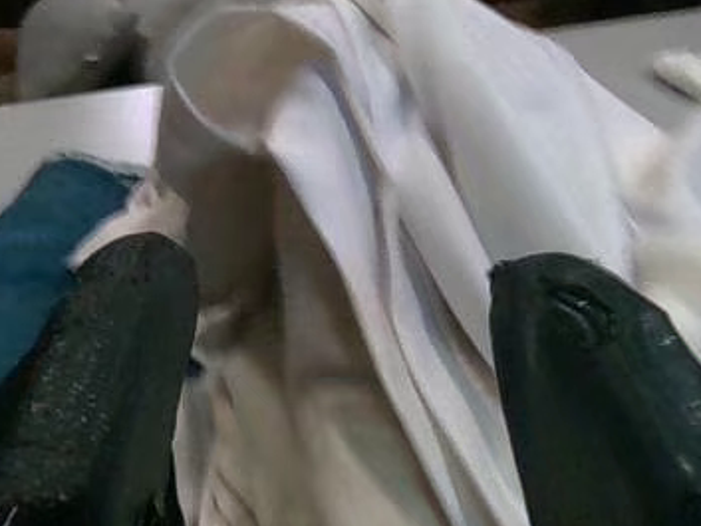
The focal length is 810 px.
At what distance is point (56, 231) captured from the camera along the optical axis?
362mm

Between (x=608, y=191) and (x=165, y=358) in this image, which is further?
(x=608, y=191)

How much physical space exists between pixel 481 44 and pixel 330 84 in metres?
0.043

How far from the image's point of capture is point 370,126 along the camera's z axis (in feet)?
0.538

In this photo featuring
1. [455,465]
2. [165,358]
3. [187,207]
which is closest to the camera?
[165,358]

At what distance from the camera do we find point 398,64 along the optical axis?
0.175 meters

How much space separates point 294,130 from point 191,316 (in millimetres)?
67

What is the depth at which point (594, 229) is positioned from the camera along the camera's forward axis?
0.174 m

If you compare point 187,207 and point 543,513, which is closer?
point 543,513

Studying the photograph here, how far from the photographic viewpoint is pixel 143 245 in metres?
0.091

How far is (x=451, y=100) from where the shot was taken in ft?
0.569

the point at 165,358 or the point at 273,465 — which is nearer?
the point at 165,358

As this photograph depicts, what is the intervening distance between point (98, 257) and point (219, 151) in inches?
3.14

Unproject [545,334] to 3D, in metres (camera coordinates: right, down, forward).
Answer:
(0.020, 0.007, 0.087)

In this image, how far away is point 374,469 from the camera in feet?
0.502

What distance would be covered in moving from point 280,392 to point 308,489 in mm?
30

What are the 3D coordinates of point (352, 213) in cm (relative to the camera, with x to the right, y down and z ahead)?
(0.0, -1.0, 15.8)

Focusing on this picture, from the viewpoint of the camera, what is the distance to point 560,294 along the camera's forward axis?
3.44 inches

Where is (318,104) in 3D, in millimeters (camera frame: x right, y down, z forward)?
(-7, -32, 163)

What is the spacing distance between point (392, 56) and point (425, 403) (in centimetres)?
7.5

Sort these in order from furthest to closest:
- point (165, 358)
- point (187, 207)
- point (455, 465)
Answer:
1. point (187, 207)
2. point (455, 465)
3. point (165, 358)

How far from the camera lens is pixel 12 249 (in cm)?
33.9

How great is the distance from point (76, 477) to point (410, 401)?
0.304ft
